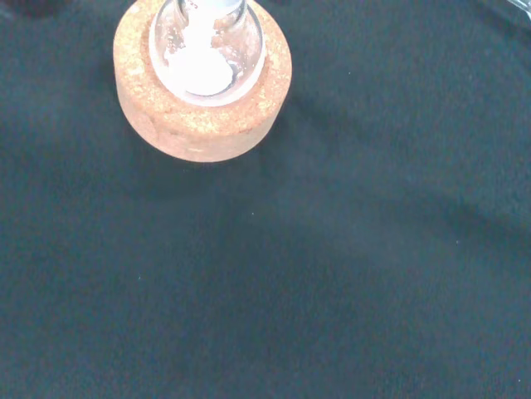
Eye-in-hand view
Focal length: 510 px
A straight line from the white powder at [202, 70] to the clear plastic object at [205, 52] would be 0.8 cm long.
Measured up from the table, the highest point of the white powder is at 6.1 cm.
